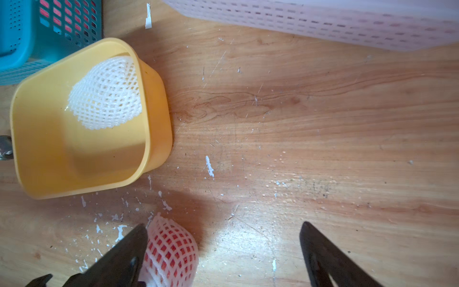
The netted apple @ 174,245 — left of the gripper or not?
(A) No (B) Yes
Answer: B
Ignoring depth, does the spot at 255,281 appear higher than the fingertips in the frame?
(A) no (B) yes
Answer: A
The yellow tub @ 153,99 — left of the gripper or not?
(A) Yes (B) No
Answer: A
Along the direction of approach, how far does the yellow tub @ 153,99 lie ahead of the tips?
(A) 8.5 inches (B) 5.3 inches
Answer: B
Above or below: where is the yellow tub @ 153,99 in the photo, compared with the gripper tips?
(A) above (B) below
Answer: A
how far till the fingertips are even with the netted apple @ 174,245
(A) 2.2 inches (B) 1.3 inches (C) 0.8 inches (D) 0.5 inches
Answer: A
